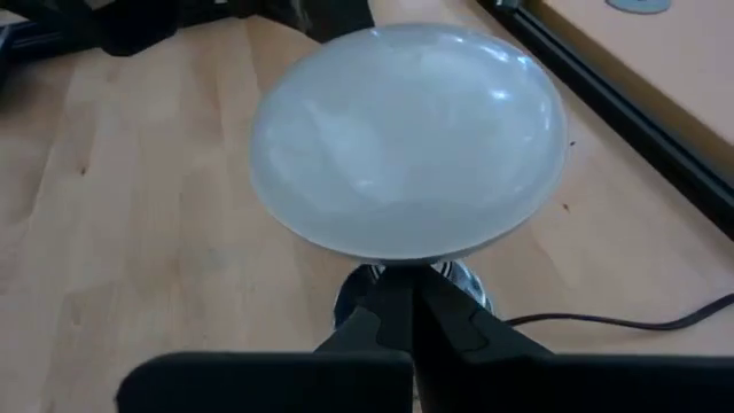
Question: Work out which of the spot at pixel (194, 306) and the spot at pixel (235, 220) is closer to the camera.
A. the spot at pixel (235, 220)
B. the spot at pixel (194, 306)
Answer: B. the spot at pixel (194, 306)

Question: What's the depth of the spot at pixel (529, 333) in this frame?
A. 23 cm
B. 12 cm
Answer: A. 23 cm

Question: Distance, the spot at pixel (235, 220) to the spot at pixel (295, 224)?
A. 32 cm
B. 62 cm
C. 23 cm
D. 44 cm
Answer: C. 23 cm

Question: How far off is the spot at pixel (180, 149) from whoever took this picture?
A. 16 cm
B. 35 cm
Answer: B. 35 cm

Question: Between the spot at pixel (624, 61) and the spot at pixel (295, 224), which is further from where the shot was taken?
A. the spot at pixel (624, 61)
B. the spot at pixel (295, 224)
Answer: A. the spot at pixel (624, 61)

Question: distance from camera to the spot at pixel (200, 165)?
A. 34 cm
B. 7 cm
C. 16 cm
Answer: A. 34 cm

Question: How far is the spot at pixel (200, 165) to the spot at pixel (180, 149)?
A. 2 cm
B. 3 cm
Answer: B. 3 cm

